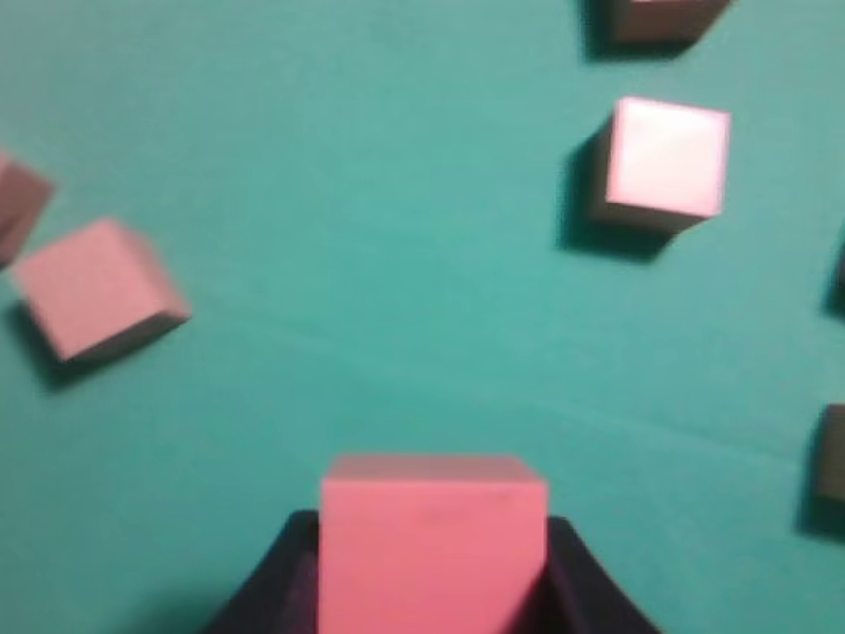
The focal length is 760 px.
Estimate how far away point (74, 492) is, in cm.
23.1
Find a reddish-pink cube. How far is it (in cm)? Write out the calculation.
Position in the image: (431, 577)
Edge pixels: (317, 581), (539, 581)
Size in the image = 539 - 317 = 222 px
Real size ≈ 2.9 cm
Depth = focal length * real size / size in the image = 760 * 2.9 / 222 = 9.9 cm
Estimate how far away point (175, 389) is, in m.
0.235
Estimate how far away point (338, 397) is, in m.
0.238
